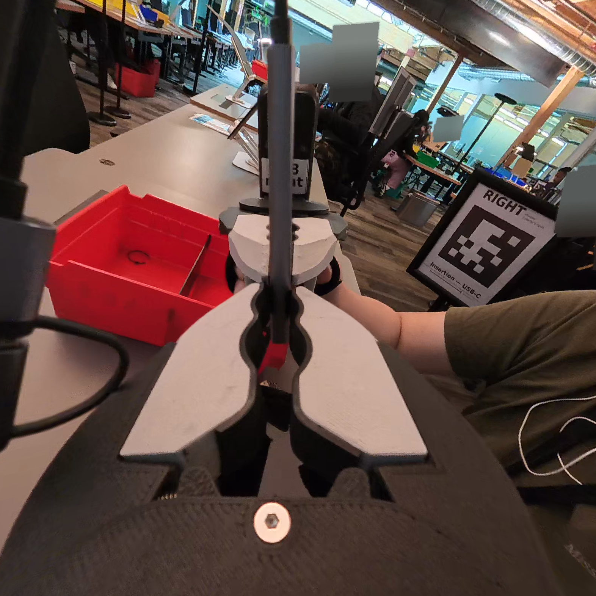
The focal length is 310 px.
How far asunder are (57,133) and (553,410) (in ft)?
4.11

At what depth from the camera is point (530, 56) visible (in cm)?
523.6

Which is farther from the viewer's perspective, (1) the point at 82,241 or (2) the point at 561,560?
(1) the point at 82,241

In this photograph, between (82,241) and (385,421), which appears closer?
(385,421)

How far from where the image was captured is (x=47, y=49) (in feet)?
2.73

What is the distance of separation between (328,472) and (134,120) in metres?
4.01

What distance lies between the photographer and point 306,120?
235 millimetres

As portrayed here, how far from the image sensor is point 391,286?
259.9 cm

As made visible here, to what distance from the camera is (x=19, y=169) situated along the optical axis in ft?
0.20

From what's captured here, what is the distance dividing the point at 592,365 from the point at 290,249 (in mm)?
399

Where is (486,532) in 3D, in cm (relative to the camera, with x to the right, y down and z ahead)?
(3.2, 4.0, 5.2)

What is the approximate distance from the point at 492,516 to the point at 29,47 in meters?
0.12

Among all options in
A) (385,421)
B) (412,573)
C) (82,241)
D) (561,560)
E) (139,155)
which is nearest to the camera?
(412,573)

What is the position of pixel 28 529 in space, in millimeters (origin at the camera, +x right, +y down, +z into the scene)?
(-47, 40, 48)

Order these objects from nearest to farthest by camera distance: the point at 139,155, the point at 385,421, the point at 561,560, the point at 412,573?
the point at 412,573, the point at 385,421, the point at 561,560, the point at 139,155

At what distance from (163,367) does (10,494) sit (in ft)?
0.90

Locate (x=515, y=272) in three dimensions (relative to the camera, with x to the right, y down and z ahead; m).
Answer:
(0.515, -0.059, 0.765)

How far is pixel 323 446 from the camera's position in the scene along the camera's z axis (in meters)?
0.07

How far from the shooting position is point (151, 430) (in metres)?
0.07

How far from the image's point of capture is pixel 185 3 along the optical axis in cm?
507.9

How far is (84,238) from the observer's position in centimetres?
37.7

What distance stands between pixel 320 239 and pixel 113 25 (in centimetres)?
459.0

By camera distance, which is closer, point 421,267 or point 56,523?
point 56,523
